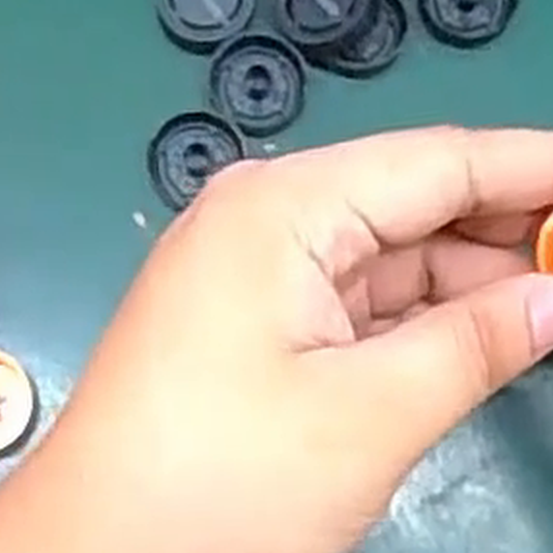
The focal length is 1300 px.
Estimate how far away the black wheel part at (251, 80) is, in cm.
33.7
